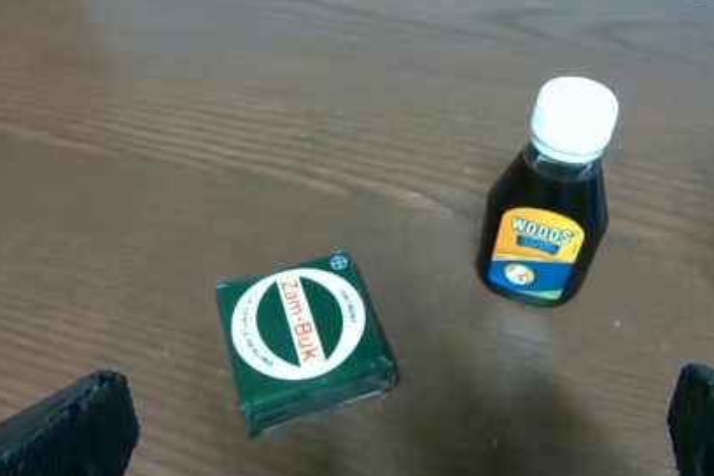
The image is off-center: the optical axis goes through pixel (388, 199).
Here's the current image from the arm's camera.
Give me the signed offset of the dark bottle from the camera along each of the axes x right, y down, z forward, in millimeters.
Answer:
(65, 0, 236)
